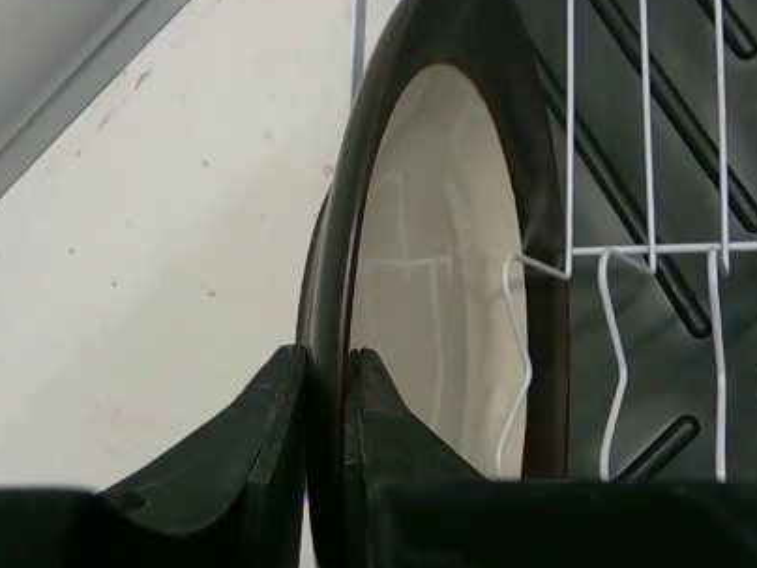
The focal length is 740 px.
[request] To get my fingers lined up with the plate at 435,239, which way and how far do I move sideways? Tell me briefly.
[reply] Estimate: 2.9 cm right.
[request] How far is the plate at 435,239 in front of your fingers, counting only the gripper's forward direction? Tell me briefly.
[reply] About 6.2 cm.
